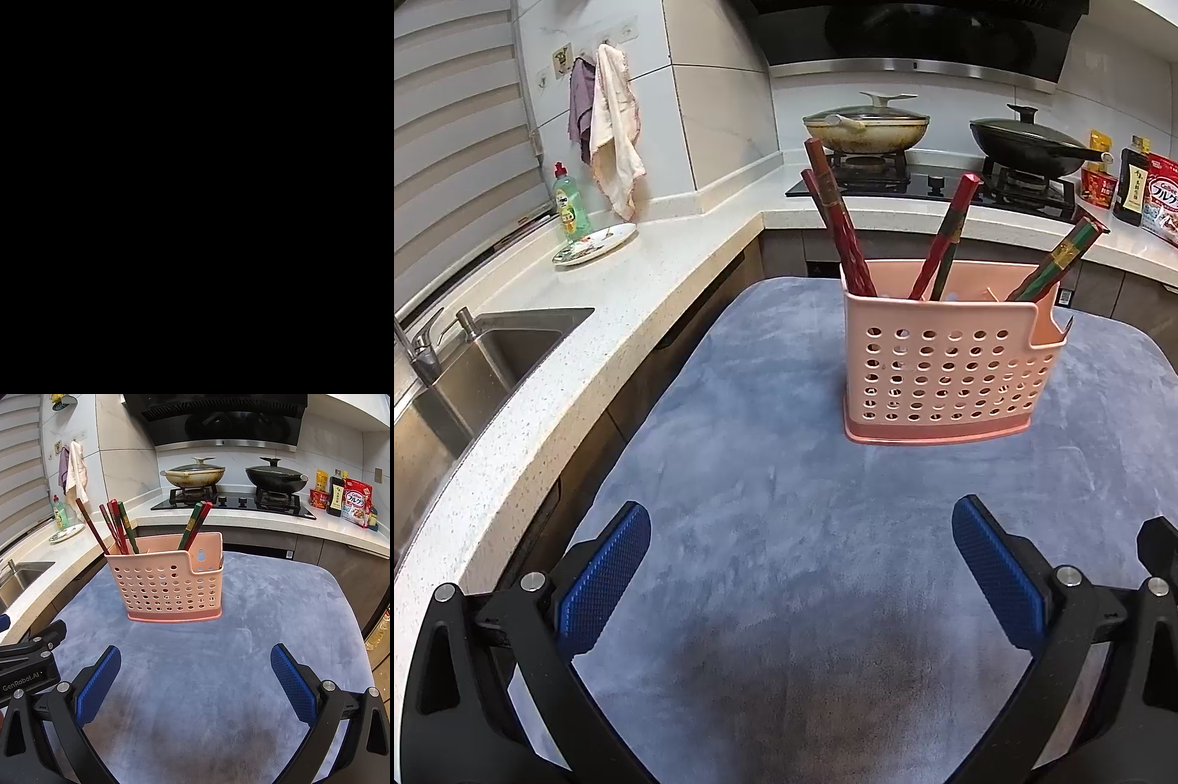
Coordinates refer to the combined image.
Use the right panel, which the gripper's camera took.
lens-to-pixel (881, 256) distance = 0.690 m.
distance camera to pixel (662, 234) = 0.669 m.
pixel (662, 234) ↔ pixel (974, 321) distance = 0.641 m.
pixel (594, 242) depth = 0.701 m.
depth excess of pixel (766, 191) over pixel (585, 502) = 0.472 m.
